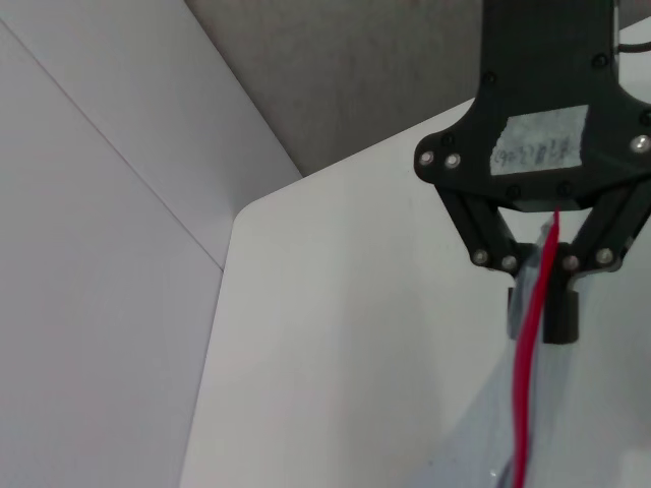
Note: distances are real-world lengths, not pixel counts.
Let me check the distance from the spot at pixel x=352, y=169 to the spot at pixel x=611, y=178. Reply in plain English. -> Best guess: 54.2 cm.
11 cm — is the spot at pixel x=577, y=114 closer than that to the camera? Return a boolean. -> false
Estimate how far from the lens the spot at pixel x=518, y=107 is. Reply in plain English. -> Depth: 20.0 cm.
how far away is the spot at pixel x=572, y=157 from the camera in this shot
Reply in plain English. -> Looks like 18.9 cm.
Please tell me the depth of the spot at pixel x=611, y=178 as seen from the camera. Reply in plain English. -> Depth: 18.3 cm.
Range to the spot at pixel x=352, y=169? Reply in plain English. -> Maybe 71.8 cm.
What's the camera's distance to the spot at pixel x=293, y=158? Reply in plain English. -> Looks like 109.2 cm.
